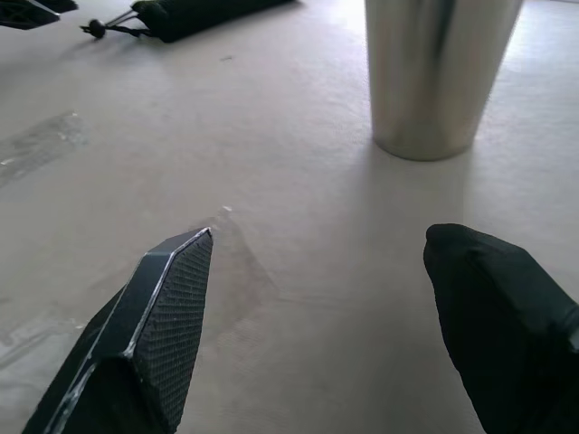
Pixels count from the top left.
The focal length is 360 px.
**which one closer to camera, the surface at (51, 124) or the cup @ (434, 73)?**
the cup @ (434, 73)

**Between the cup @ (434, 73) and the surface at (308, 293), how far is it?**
roughly 9.0 centimeters

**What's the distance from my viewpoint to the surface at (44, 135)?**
roughly 23.1 centimeters

